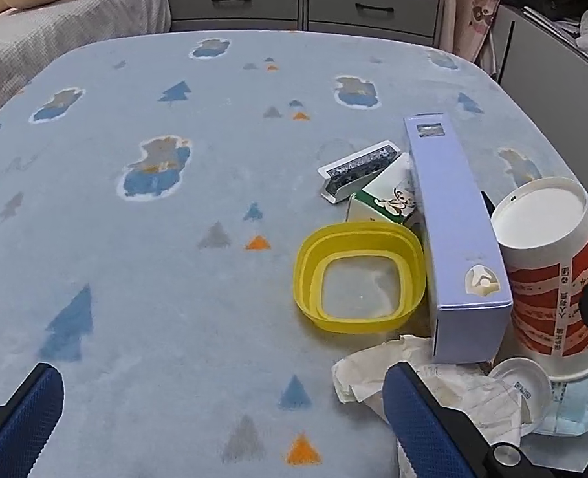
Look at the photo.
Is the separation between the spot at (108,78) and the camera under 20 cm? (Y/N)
N

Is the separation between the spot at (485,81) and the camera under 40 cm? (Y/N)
N

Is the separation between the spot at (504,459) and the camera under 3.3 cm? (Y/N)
N

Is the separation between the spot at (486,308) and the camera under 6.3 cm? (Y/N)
N

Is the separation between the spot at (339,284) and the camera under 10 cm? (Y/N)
N

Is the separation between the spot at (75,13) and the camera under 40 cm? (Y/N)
N

